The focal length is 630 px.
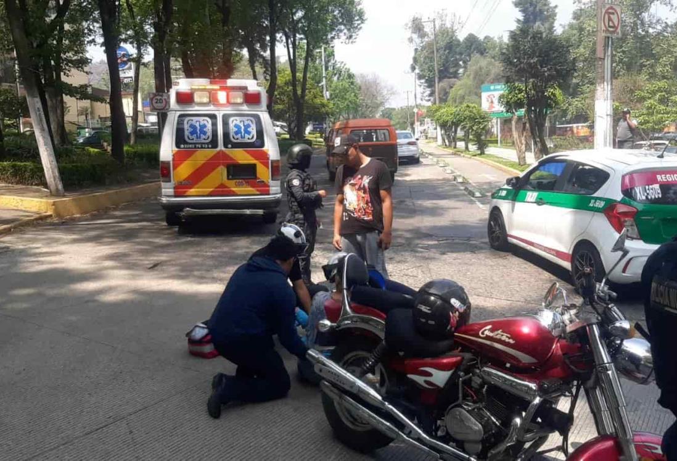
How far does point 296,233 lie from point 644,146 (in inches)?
470

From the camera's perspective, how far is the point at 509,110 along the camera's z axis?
23094 mm

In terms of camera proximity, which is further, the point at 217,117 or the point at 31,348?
the point at 217,117

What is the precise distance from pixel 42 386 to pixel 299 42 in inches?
1549

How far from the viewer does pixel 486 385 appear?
3.11 meters

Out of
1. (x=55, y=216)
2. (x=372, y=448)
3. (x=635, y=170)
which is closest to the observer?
(x=372, y=448)

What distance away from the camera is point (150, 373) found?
16.6ft

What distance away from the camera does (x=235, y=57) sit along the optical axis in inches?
1224

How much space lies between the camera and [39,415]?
4.31 meters

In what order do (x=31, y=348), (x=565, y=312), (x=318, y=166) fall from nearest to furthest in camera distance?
(x=565, y=312)
(x=31, y=348)
(x=318, y=166)

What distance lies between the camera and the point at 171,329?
611cm

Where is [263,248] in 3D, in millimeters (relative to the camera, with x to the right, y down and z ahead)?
(-538, 129, 4547)

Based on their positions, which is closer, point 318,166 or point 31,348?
point 31,348

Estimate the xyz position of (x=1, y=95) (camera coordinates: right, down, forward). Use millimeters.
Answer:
(-13582, -5418, 25500)

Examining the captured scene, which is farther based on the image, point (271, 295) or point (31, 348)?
point (31, 348)

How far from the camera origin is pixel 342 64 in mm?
73625

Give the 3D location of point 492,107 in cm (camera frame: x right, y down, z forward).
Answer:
(1083, -868, 4453)

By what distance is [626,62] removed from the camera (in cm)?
3822

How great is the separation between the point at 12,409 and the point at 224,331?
5.26 ft

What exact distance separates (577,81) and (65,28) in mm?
32729

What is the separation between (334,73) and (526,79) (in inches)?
2020

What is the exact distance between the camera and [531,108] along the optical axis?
22.1 m

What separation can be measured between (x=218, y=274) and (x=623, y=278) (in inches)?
188
